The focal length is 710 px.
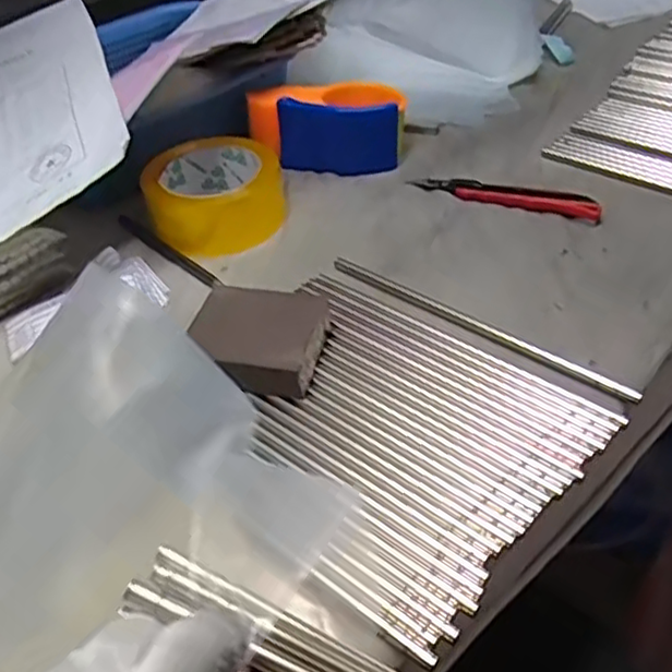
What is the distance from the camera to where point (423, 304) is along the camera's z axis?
19.07 inches

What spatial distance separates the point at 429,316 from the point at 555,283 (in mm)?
92

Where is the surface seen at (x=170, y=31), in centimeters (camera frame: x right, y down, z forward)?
(-16.9, -31.2, 72.8)

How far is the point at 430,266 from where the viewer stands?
0.517m

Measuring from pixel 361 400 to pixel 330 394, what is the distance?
20mm

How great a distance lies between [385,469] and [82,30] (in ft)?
1.572

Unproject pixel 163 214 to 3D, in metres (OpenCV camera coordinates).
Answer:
(-0.132, -0.093, 0.545)

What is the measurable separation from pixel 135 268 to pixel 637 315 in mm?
351

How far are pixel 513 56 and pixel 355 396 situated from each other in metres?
0.478

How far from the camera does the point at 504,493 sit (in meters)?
0.368

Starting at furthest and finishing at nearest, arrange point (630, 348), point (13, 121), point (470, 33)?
point (470, 33) > point (13, 121) > point (630, 348)

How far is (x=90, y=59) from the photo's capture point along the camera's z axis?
0.579 m

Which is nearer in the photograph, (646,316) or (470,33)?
(646,316)

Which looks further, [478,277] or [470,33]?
[470,33]

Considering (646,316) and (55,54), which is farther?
(55,54)

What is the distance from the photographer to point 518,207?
56.3 centimetres

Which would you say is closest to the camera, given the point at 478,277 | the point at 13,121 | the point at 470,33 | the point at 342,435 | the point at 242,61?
the point at 342,435

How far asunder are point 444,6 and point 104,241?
54.9 centimetres

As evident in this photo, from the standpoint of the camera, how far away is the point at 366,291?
0.498 metres

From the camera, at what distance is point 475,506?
1.196 ft

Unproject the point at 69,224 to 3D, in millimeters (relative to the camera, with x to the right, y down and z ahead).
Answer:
(-218, -91, 582)

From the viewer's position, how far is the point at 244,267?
0.529 m

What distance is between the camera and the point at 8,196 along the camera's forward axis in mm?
488
